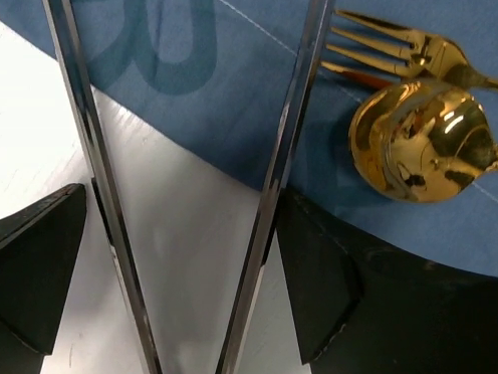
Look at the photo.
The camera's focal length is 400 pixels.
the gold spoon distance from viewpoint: 0.119 m
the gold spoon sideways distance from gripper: right 0.075 m
